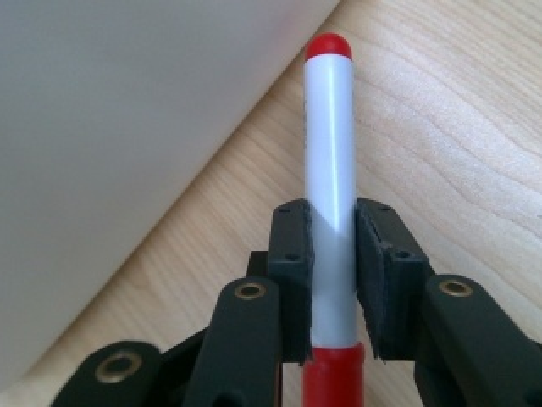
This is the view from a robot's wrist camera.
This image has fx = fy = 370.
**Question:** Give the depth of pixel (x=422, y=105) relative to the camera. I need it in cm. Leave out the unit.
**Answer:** 13.3

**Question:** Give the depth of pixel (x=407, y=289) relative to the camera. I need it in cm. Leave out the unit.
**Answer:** 7.3

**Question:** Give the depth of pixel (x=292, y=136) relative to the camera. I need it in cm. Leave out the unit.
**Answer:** 14.1

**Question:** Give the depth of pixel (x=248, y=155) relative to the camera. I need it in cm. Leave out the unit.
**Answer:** 14.4

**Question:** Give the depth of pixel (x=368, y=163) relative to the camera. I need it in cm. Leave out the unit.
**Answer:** 13.3

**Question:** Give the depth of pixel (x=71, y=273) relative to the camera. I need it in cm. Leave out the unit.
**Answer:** 9.7

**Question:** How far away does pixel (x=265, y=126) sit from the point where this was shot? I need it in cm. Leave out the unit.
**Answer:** 14.4

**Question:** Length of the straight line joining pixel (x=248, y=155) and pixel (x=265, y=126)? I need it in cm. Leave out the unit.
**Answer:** 1.3

